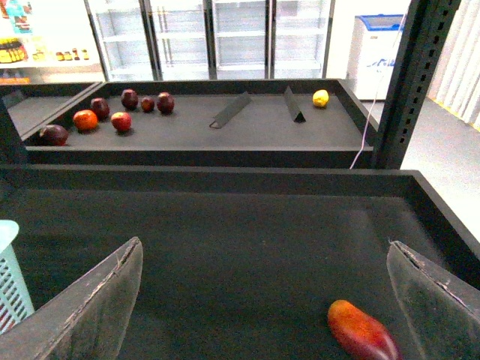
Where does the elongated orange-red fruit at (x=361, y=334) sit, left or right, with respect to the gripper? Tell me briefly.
Hmm, right.
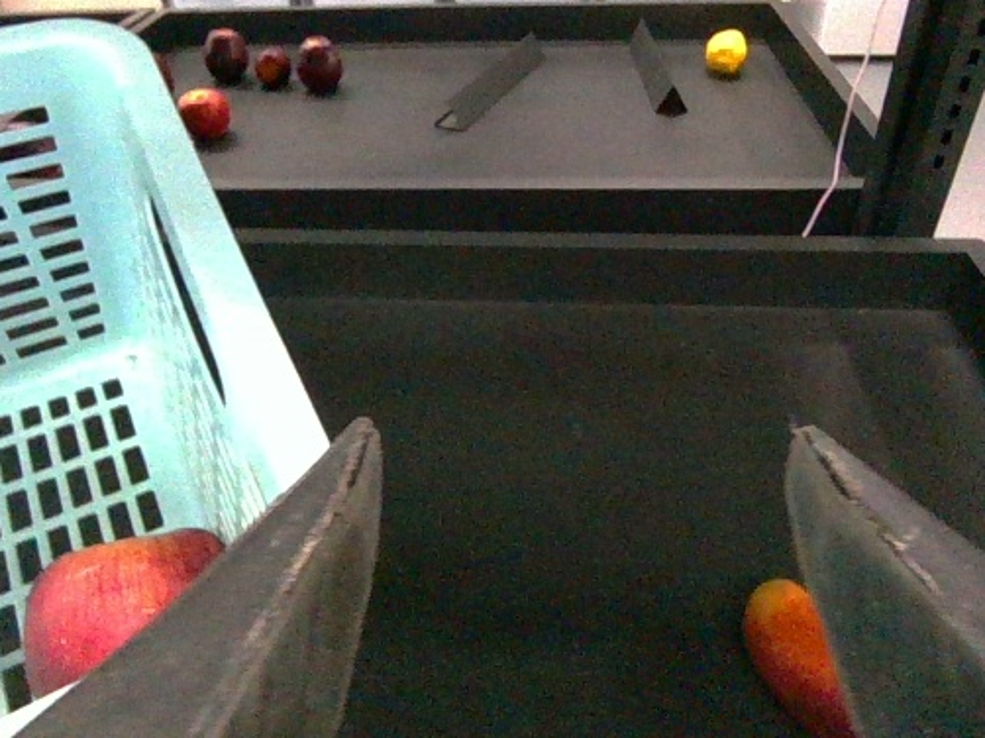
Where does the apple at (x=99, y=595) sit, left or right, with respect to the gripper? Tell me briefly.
Hmm, left.
